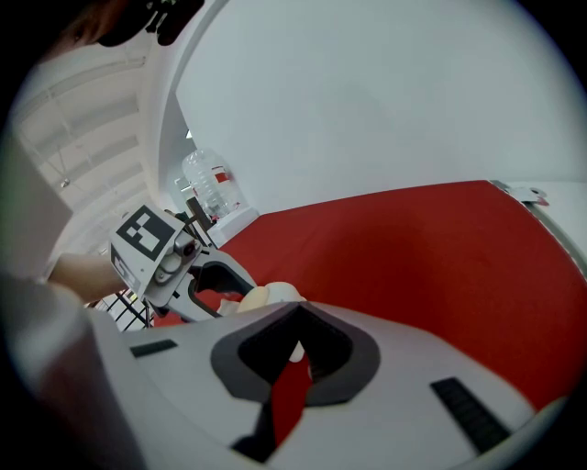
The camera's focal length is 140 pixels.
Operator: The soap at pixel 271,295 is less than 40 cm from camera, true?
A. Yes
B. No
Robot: A
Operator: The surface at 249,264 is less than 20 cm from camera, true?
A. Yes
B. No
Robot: B
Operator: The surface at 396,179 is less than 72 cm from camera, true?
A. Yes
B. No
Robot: A
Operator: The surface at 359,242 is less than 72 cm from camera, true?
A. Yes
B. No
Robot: A
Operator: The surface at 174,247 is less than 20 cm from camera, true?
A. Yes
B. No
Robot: A
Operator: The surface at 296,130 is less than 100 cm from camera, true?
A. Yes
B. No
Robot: A
